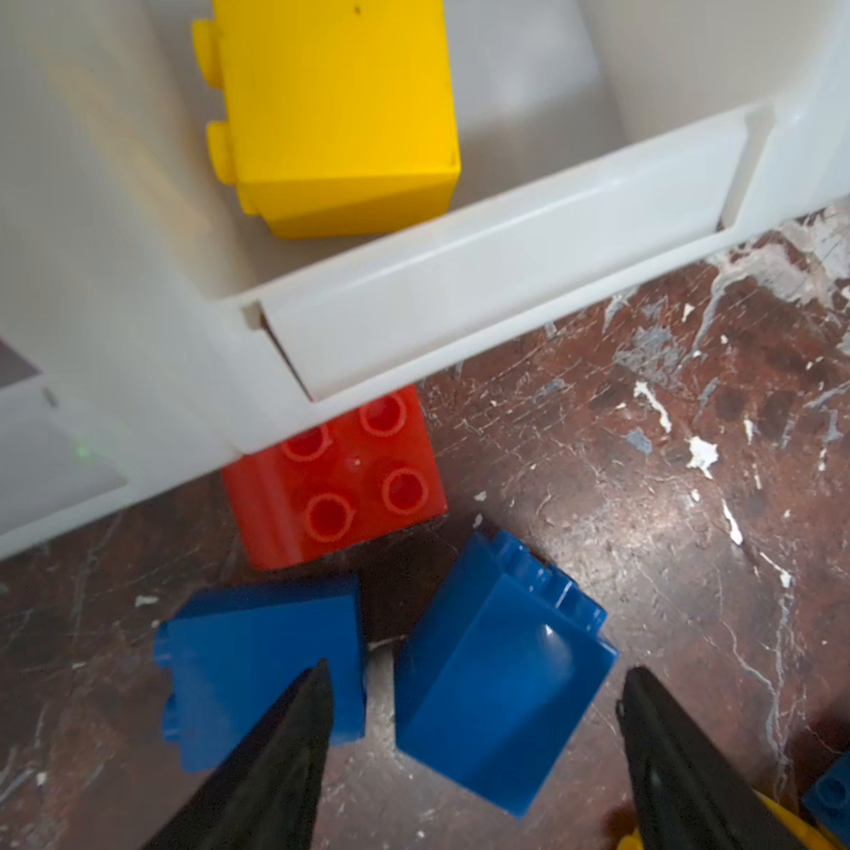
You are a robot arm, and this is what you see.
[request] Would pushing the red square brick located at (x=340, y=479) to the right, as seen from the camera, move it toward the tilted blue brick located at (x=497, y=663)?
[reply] yes
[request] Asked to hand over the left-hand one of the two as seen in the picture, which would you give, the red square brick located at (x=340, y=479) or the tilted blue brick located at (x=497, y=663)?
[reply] the red square brick
